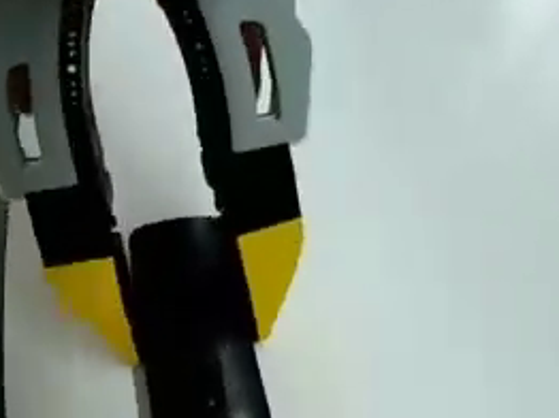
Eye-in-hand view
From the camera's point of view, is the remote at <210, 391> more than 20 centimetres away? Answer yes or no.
no
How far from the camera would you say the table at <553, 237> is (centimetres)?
about 21 centimetres
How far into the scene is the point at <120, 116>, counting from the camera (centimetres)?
about 23 centimetres
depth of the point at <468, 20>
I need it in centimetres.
about 34 centimetres
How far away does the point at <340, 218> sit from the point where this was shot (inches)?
about 8 inches
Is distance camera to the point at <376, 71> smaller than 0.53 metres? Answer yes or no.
yes
